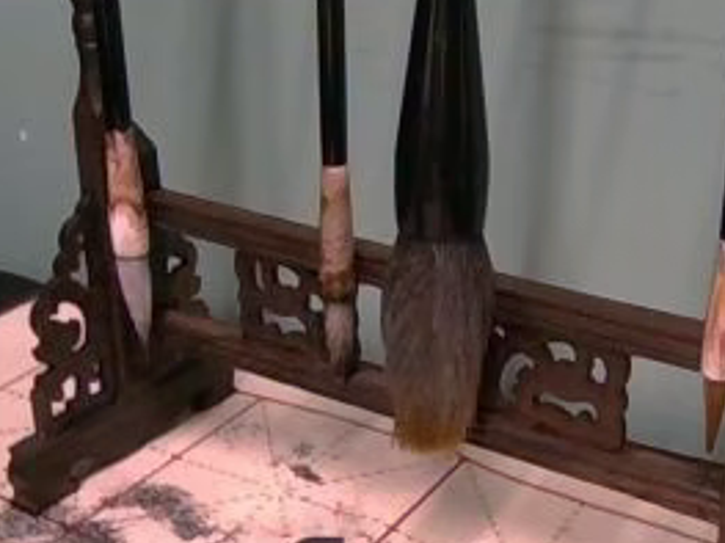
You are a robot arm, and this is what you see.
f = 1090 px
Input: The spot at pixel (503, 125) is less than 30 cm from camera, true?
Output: no
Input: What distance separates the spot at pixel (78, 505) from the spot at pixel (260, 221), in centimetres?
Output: The distance is about 12.7 cm.
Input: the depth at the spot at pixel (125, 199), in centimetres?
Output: Its depth is about 37.1 cm.
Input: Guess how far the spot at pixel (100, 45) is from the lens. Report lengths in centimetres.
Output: The camera is 35.7 cm from the spot at pixel (100, 45).
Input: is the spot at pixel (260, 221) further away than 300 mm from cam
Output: yes
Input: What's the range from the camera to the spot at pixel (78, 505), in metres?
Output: Looks like 0.406 m.
